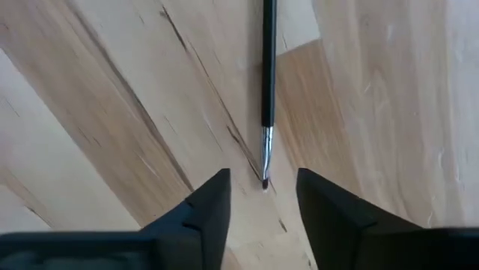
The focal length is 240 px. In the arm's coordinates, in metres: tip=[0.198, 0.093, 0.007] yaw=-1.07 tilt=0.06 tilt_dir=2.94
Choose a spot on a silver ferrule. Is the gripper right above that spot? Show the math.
Silver ferrule: at (266, 130)
Going straight down, the gripper lands at: (266, 154)
Error right in the image ≈ 0.000 m
Error up in the image ≈ 0.014 m
Image right, in the arm's axes = (cos(yaw), sin(yaw)) = (cos(-1.07), sin(-1.07)) = (0.480, -0.877)
Image up, in the arm's axes = (-sin(yaw), cos(yaw)) = (0.877, 0.480)
Move = error right × image right + error up × image up = 0.000 × (0.480, -0.877) + 0.014 × (0.877, 0.480) = (0.012, 0.007) m
Target = tip + move = (0.198, 0.093) + (0.012, 0.007) = (0.210, 0.100) m
Distance to move = √(0.012² + 0.007²) = 0.014 m
Lined up (within 0.02 m)? 0.014 < 0.02, so yes
